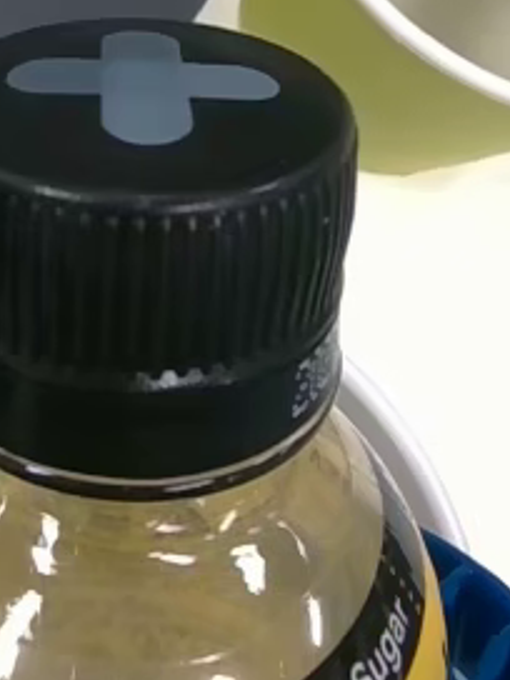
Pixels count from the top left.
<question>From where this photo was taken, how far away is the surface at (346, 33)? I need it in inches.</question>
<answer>12.2</answer>
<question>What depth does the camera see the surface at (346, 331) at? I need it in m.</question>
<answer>0.509</answer>
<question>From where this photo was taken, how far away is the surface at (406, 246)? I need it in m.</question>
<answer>0.515</answer>
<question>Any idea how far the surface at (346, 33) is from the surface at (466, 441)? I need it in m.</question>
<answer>0.265</answer>
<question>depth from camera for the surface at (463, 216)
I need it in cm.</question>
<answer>52.0</answer>
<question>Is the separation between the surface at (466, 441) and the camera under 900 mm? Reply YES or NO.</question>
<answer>YES.</answer>
